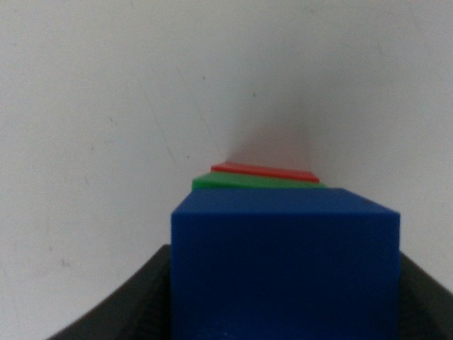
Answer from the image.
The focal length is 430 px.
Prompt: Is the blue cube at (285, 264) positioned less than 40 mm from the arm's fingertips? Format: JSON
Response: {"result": true}

